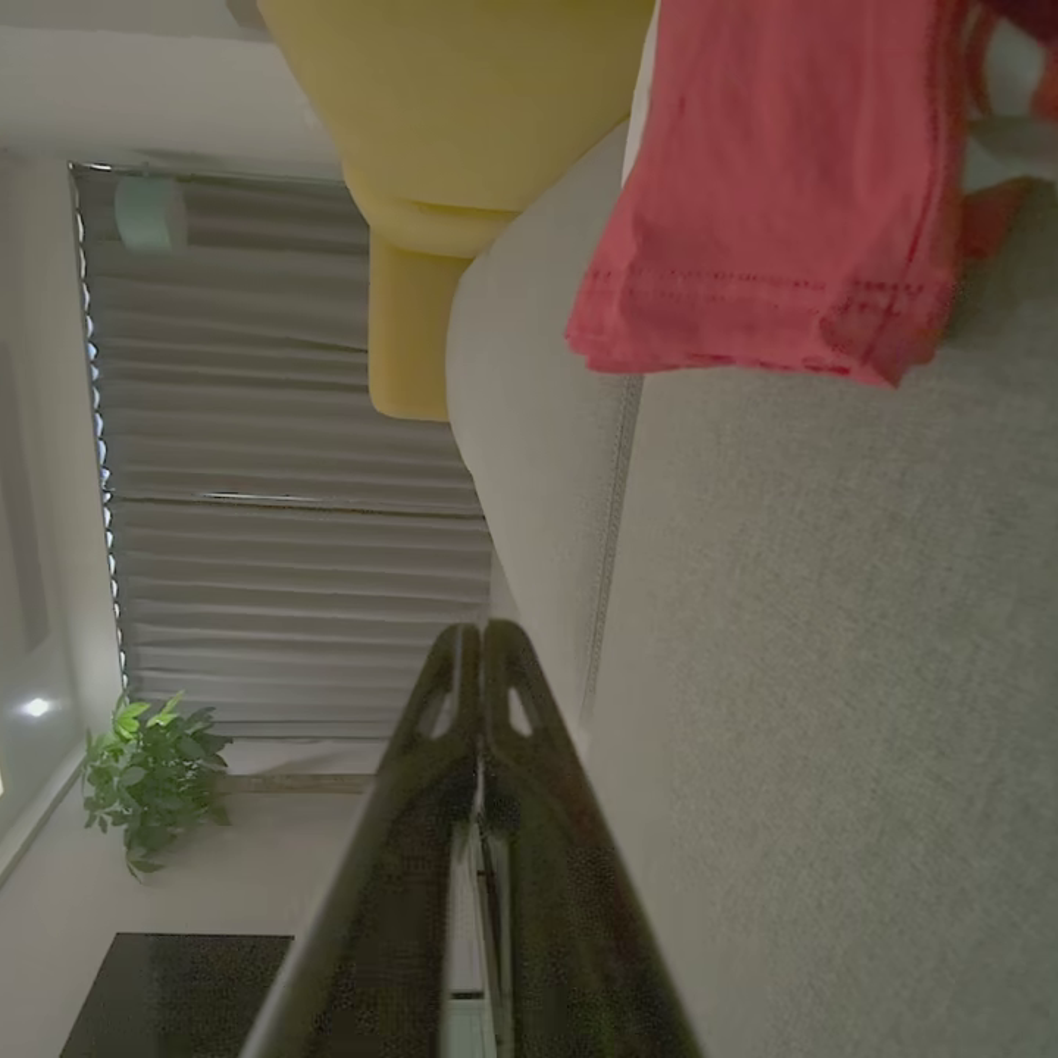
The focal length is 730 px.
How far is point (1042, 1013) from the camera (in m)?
0.134
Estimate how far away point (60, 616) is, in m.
3.874
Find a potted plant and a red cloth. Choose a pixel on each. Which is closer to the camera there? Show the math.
Potted plant: at (150, 766), depth ≈ 336.5 cm
Red cloth: at (783, 247), depth ≈ 15.3 cm
Comparison: 15.3 < 336.5
Answer: red cloth
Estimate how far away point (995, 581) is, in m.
0.148
